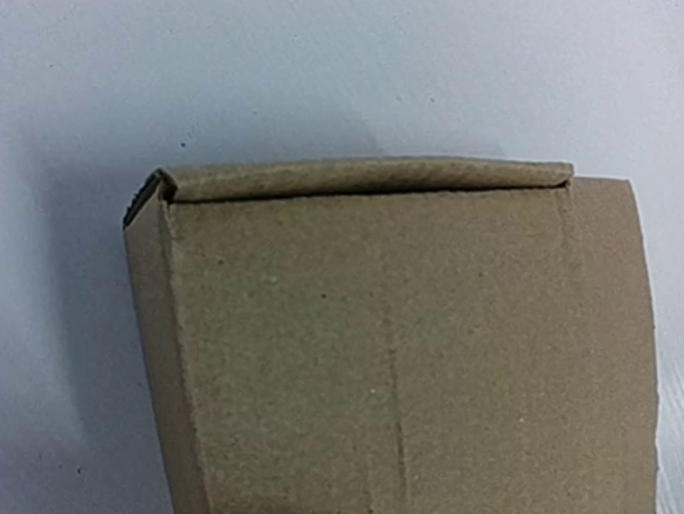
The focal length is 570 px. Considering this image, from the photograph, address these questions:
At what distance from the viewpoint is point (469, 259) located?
4.12 inches

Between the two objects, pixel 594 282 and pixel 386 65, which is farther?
pixel 386 65

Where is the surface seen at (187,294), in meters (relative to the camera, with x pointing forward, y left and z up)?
(0.082, 0.023, -0.006)

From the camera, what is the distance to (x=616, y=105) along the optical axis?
8.94 inches

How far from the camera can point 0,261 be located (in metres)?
0.110

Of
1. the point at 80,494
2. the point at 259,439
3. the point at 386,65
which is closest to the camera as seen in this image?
the point at 259,439

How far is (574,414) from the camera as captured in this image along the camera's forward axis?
0.116m

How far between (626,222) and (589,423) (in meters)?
0.050

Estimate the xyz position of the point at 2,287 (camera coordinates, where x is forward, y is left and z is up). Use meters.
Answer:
(0.110, 0.075, -0.006)

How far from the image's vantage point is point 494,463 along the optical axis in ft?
0.342

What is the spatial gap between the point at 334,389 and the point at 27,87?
0.325ft

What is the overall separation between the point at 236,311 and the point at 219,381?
1.1cm

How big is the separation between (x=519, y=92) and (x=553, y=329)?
4.42 inches

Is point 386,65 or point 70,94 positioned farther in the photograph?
point 386,65

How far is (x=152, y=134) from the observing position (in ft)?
0.428

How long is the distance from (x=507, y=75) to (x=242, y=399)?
0.519 ft

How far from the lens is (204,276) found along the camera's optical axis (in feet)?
0.274

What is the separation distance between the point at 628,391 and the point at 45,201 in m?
0.147

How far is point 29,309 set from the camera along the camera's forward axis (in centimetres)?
11.2

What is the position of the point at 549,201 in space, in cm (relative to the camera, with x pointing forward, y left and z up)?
(11.7, -4.5, 1.2)

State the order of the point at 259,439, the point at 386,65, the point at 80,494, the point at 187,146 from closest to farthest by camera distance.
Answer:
the point at 259,439 → the point at 80,494 → the point at 187,146 → the point at 386,65

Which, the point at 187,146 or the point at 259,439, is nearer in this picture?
the point at 259,439

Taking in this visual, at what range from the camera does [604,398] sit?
12.2 centimetres
